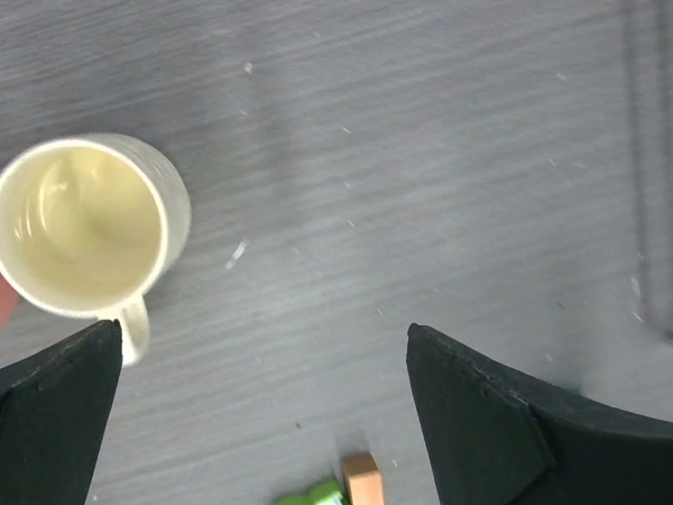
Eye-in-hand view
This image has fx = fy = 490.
With y measured downward from the top of the image, whose center has the lower y number, the cream mug at pixel (88, 216) or the orange block at pixel (361, 474)?
The cream mug.
Printed on a clear overhead transparency and flipped over, which side of the cream mug at pixel (88, 216) would the orange block at pixel (361, 474) show up on, right or left?
Left.
With y measured upward from the image's bottom edge, is the y of the cream mug at pixel (88, 216) less than the y of the orange block at pixel (361, 474)?
No.
Numbering them 1 and 2 from the right in this photo, which gets number 1, the orange block at pixel (361, 474) or the cream mug at pixel (88, 216)?
The orange block.
